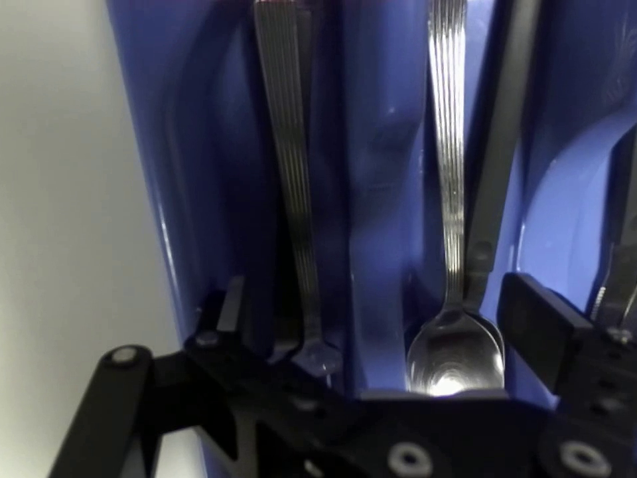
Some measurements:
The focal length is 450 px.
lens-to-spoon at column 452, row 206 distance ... 182 millimetres.
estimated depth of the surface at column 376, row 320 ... 195 millimetres.
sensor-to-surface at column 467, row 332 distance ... 200 millimetres.
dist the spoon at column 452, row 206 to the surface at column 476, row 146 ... 24 millimetres.
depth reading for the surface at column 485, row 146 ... 175 millimetres.
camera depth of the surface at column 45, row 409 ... 209 millimetres.
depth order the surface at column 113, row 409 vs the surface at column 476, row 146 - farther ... The surface at column 476, row 146.
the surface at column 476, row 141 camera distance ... 177 millimetres.
